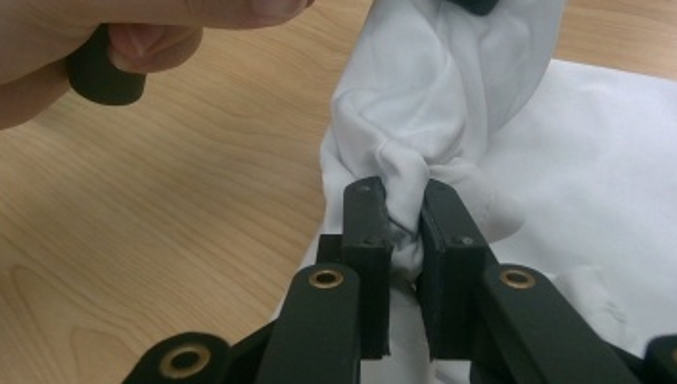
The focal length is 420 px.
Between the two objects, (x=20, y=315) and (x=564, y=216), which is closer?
(x=564, y=216)

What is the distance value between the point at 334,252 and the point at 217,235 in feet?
0.41

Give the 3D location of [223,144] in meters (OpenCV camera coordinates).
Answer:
(-0.061, -0.025, 0.227)

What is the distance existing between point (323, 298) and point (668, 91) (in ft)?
0.64

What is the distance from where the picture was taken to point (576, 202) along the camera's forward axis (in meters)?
0.16

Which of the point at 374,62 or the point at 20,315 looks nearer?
the point at 374,62

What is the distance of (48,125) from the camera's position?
0.907ft

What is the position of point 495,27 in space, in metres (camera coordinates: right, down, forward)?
(0.048, -0.050, 0.123)

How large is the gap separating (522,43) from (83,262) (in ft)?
0.70

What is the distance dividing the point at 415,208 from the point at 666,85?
0.538ft

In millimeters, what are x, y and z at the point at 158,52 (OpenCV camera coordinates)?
(-56, -43, 132)

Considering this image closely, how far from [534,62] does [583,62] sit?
0.09 metres

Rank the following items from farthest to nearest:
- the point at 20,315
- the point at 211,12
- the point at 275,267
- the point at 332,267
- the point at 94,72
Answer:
the point at 20,315 → the point at 275,267 → the point at 94,72 → the point at 211,12 → the point at 332,267

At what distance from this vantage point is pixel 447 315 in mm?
77

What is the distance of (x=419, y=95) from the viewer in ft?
0.37

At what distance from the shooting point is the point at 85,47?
13.4 centimetres

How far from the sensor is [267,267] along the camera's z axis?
0.590 feet

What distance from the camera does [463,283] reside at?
0.07 meters

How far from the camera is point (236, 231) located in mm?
194

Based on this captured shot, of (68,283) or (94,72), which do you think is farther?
(68,283)

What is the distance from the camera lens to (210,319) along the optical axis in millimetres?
174

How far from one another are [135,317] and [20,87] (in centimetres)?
10.0

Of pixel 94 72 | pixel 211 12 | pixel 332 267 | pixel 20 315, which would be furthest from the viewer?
pixel 20 315
